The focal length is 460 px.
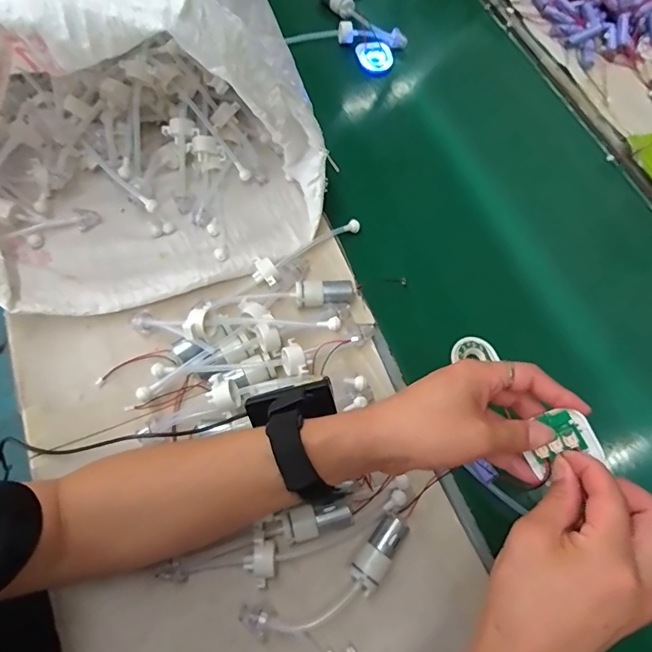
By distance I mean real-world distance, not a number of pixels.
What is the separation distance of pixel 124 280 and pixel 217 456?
0.798 ft

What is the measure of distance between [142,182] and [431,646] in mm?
513

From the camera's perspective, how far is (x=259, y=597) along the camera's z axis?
0.373 m

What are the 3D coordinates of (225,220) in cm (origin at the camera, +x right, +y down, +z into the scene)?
(-11.7, -12.4, 54.4)

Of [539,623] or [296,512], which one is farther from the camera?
[296,512]

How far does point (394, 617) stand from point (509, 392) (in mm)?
207

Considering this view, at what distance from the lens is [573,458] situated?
30.8 centimetres

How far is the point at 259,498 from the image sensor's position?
1.044ft

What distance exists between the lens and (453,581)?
38.0 centimetres

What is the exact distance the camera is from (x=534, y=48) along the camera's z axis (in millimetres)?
707

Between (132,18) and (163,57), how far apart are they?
18.1cm

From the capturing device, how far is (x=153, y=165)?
54.0cm

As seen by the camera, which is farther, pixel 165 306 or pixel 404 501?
pixel 165 306

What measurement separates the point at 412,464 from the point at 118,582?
26.4cm

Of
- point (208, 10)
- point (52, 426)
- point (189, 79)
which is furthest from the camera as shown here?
point (189, 79)

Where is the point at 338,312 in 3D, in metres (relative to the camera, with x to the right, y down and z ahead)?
(0.013, -0.013, 0.461)

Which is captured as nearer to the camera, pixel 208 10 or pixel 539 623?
pixel 539 623

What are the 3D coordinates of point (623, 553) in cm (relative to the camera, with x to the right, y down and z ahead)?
(16.0, 12.2, 24.9)

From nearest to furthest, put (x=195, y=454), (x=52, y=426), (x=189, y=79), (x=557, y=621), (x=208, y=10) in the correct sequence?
(x=557, y=621) < (x=195, y=454) < (x=208, y=10) < (x=52, y=426) < (x=189, y=79)

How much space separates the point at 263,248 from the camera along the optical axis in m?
0.496

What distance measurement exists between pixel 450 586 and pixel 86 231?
0.511 m

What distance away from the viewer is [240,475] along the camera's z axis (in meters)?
0.318

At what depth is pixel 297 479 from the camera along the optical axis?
308 mm
